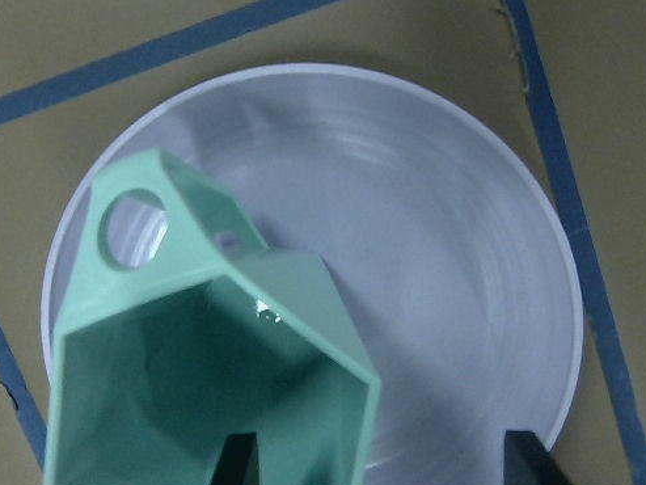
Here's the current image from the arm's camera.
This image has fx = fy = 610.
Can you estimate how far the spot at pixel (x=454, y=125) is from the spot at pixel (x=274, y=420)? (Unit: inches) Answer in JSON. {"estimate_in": 4.8}
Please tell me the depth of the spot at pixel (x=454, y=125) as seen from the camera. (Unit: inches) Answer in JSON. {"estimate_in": 8.4}
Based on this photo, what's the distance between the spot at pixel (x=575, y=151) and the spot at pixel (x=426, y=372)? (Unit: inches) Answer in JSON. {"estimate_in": 4.1}
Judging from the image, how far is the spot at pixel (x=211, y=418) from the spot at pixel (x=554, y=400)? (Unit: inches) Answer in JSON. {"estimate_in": 5.0}
